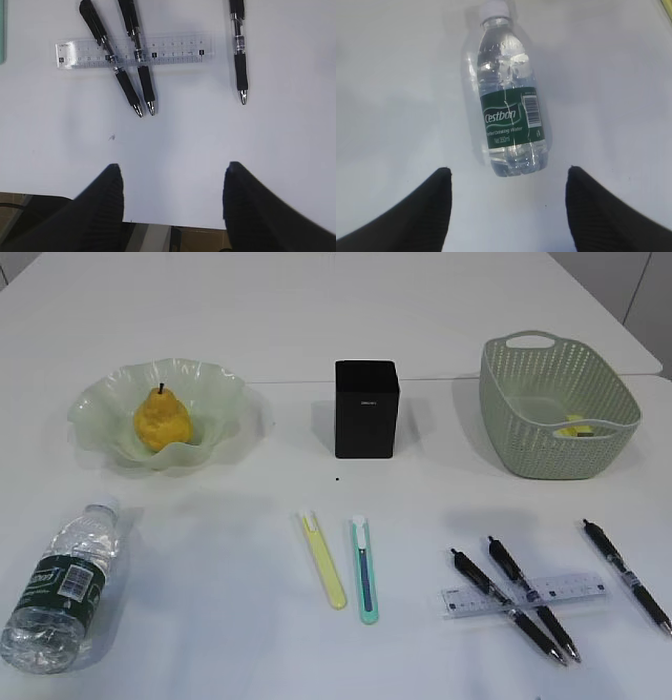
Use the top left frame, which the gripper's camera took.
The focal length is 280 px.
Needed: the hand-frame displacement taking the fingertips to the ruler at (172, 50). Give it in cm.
Getting the fingertips onto the ruler at (172, 50) requires moving 0.6 cm right, 0.8 cm up and 20.3 cm forward.

